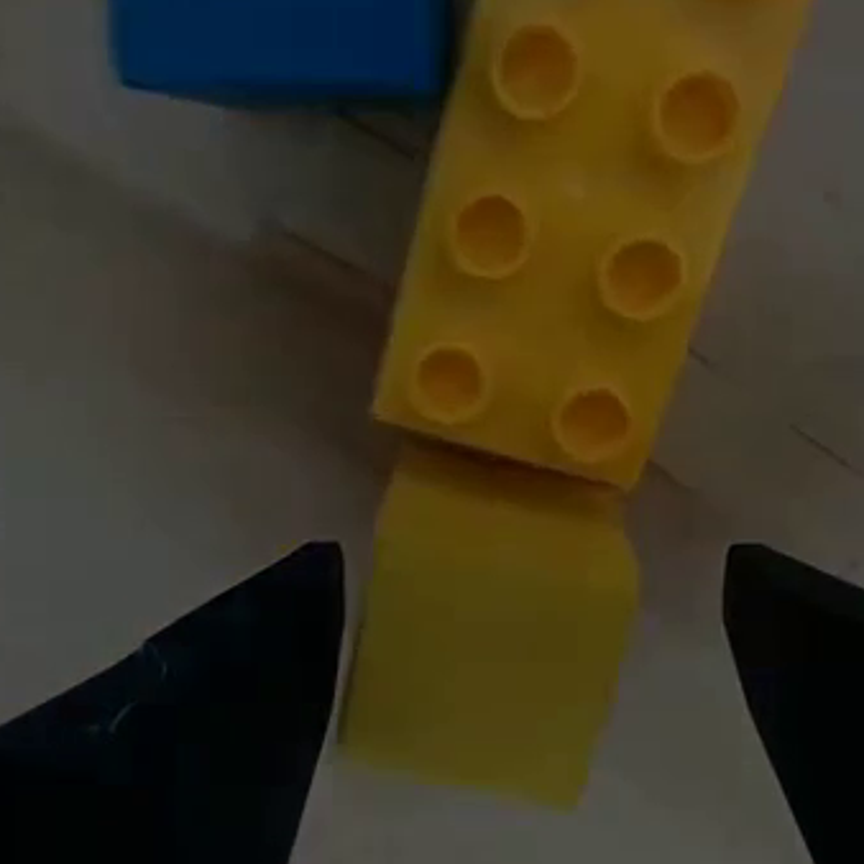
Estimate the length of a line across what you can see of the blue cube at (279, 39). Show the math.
Real size ≈ 3.1 cm
Edges: (108, 39), (453, 39)
Size in the image = 453 - 108 = 345 px
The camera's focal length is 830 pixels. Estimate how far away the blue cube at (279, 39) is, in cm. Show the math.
Distance = focal length × real size / size in the image = 830 × 3.1 / 345 = 7.5 cm
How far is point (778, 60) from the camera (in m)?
0.079
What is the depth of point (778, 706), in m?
0.091
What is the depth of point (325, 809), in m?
0.136
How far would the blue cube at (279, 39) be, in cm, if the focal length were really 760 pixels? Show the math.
Distance = focal length × real size / size in the image = 760 × 3.1 / 345 = 6.8 cm
